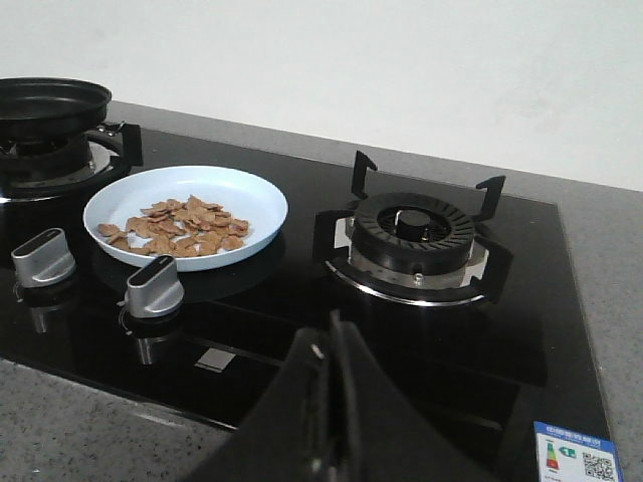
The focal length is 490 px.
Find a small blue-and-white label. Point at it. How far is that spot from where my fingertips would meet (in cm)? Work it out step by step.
Where the fingertips would meet: pixel (331, 365), depth ≈ 11.7 cm
Small blue-and-white label: pixel (575, 456), depth ≈ 28.7 cm
Ahead = object depth - fingertip depth = 28.7 - 11.7 = 17.0 cm
Right of the fingertips ≈ 14.5 cm
Down from the fingertips ≈ 9.9 cm
Distance = √(ahead² + right² + down²) = √(17.0² + 14.5² + 9.9²) = 24.4 cm
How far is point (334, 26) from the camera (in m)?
0.67
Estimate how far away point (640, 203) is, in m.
0.61
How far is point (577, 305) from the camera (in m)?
0.42
